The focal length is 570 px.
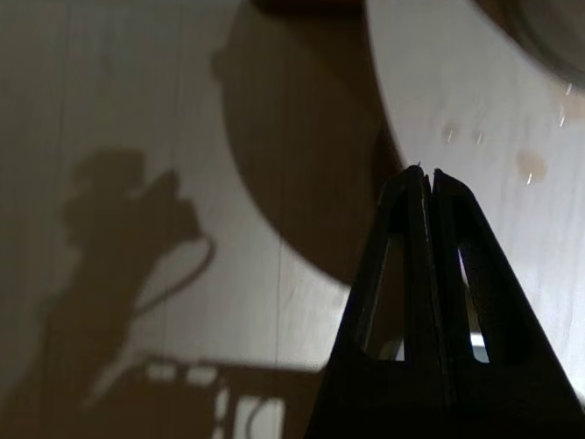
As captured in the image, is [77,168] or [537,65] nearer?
[537,65]

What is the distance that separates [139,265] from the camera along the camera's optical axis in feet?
3.64

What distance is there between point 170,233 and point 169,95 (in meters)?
0.26

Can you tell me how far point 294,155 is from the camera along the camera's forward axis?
1106 mm

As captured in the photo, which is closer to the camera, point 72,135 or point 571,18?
point 571,18

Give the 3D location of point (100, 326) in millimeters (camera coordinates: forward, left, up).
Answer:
(1111, 347, -195)

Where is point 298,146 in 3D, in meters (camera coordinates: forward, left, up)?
(1.107, -0.014, 0.140)

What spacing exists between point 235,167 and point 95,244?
0.29 meters

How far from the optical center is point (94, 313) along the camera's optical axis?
3.649 ft

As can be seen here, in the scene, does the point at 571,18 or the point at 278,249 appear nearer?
the point at 571,18

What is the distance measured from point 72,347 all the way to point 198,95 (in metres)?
0.52

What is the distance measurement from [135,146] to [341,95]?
1.311 feet

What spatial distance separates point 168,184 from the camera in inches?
43.93

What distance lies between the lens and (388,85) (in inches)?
12.39

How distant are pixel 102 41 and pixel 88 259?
41.3 cm

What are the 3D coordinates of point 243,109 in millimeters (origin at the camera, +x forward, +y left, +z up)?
(1118, 91, 211)

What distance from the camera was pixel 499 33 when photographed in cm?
31.6

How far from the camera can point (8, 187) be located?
3.716ft

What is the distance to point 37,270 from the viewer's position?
112.0 centimetres

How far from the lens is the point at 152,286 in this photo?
1.11 metres

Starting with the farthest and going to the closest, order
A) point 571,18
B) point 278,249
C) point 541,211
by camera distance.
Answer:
point 278,249 → point 541,211 → point 571,18

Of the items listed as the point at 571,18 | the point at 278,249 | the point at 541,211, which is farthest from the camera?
the point at 278,249

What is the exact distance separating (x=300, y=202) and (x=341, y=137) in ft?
0.49
